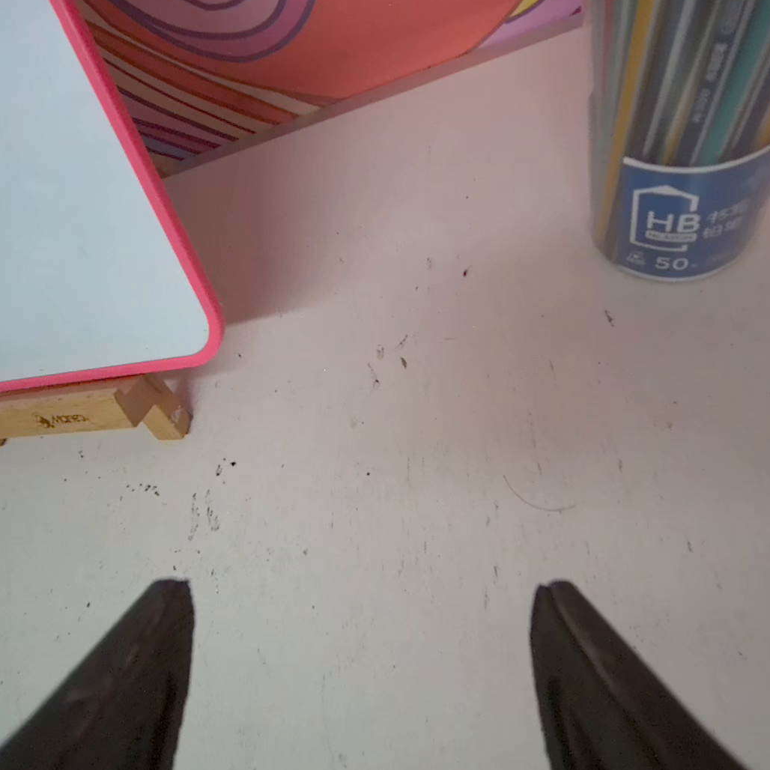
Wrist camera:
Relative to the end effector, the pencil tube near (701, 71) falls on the right.
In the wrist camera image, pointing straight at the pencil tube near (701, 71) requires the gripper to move up.
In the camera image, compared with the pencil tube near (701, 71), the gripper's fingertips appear lower.
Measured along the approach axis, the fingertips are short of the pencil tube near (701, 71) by 9.5cm.
